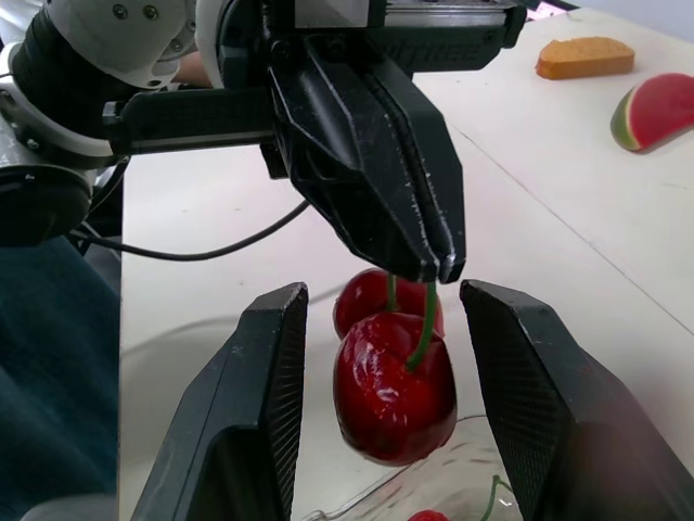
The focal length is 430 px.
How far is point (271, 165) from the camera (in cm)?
12.6
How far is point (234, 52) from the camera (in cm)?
10.6
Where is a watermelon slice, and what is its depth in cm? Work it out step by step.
Pixel: (657, 107)
Opposite edges: (641, 83), (670, 139)
Apparent span = sqrt((670 - 641)^2 + (139 - 83)^2) = 63 px
Physical span: about 6.6 cm
Distance = focal length * physical span / apparent span = 430 * 6.6 / 63 = 45.0 cm
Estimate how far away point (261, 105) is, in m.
0.113
